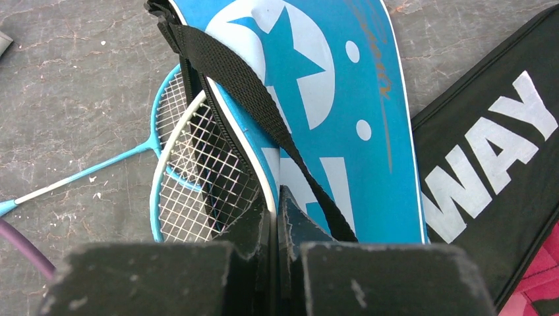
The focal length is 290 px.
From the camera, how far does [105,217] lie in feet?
1.159

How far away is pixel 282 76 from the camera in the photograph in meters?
0.172

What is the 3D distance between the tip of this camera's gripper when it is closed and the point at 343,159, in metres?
0.065

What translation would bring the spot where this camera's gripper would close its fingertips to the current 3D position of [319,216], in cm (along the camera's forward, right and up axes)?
(0.9, 2.5, -1.5)

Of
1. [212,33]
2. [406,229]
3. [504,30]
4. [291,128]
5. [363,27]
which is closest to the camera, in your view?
[212,33]

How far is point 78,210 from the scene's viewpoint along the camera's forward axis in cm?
36.4

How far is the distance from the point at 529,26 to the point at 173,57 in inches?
15.66

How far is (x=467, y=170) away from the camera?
241mm

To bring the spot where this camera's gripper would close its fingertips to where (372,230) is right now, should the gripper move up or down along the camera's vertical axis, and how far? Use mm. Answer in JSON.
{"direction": "down", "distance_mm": 33}

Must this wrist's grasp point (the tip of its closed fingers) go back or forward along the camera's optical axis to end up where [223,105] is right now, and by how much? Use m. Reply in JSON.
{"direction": "back", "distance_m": 0.027}

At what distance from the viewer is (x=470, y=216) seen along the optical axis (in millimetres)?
230

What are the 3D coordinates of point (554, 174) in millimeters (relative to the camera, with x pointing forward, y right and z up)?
(223, 218, -12)

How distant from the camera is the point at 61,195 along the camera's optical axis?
37.5 cm

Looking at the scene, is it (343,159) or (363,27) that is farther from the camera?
(363,27)

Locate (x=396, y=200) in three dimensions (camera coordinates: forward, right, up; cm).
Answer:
(21.3, 8.9, -3.1)

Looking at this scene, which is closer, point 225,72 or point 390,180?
point 225,72

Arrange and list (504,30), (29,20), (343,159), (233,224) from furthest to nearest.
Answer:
(29,20)
(504,30)
(343,159)
(233,224)

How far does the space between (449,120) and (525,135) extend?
5.7cm

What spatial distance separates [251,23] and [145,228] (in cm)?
28.0

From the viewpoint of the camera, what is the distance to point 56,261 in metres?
0.355

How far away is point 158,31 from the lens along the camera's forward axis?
398mm

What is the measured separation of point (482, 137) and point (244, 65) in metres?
0.227

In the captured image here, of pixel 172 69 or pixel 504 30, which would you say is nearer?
pixel 504 30

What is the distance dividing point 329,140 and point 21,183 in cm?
44.4

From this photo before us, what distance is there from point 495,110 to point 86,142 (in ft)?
1.551

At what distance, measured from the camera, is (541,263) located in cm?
22.5

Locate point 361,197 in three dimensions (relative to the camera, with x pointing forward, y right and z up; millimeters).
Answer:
(195, 57, -27)
